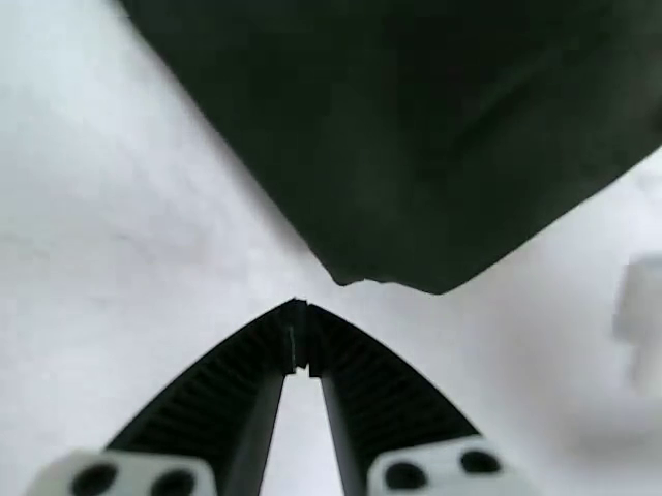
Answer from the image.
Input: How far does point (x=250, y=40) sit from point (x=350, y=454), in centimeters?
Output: The distance is about 12.0 cm.
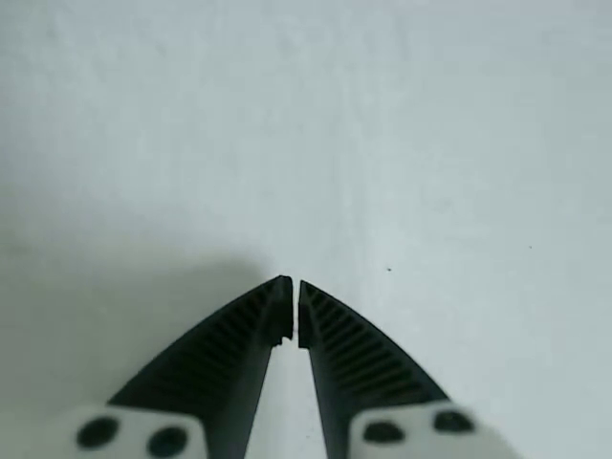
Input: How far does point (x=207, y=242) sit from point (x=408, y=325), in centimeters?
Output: The distance is about 7.3 cm.
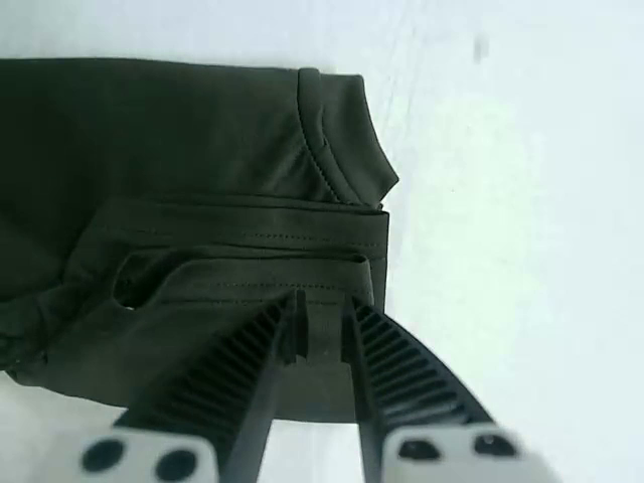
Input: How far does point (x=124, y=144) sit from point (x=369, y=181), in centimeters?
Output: The distance is about 9.5 cm.
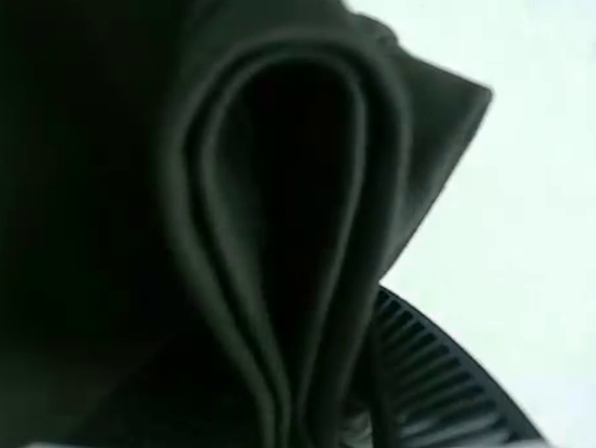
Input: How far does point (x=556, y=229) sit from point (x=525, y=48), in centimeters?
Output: The distance is about 6.0 cm.
